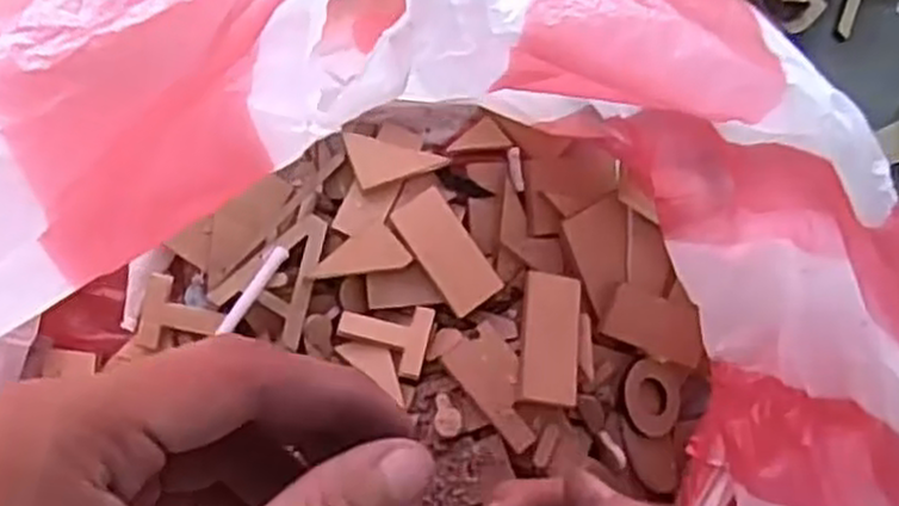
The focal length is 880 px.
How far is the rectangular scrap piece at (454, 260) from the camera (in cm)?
28.7
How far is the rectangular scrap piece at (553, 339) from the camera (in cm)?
28.5
